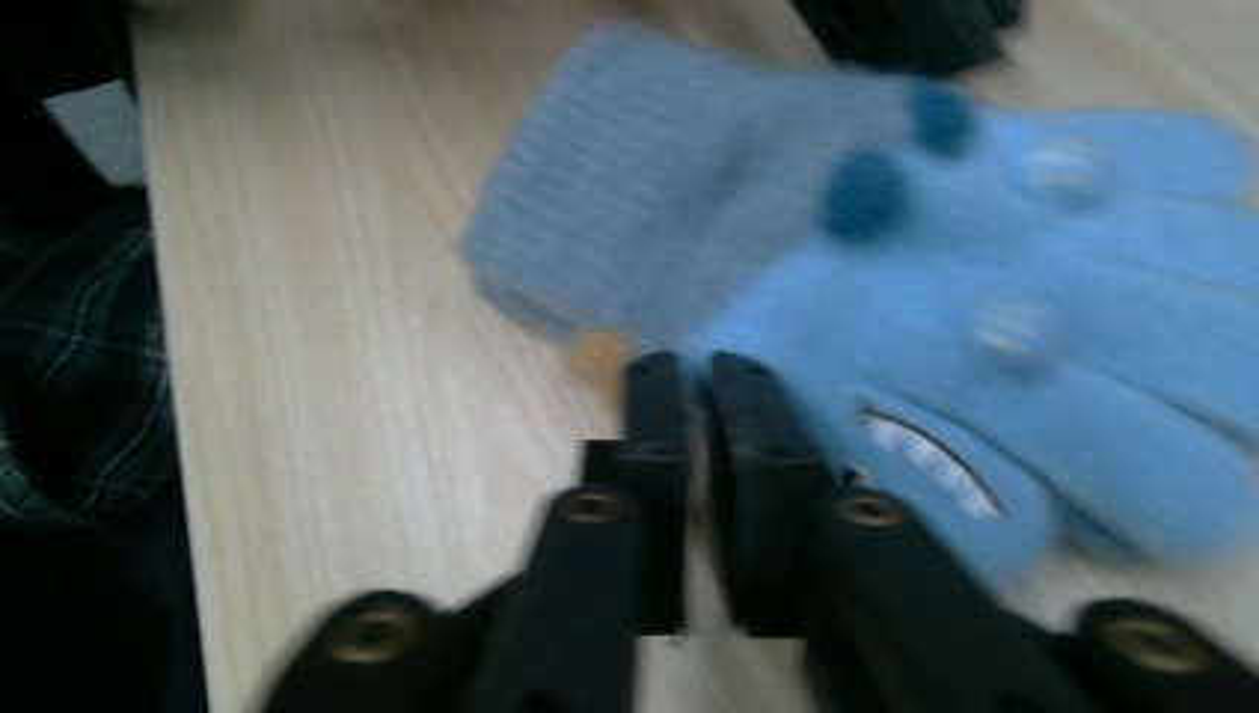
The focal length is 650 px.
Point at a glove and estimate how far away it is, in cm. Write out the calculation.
Position in the image: (654, 233)
Edges: (466, 252), (1200, 365)
Span in pixels = √((1200 - 466)² + (365 - 252)²) = 743 px
True span ≈ 13.1 cm
Depth = focal length · true span / span in pixels = 650 · 13.1 / 743 = 11.5 cm
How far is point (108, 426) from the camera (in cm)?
22.6
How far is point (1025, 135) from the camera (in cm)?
10.7
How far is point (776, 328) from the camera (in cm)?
9.1
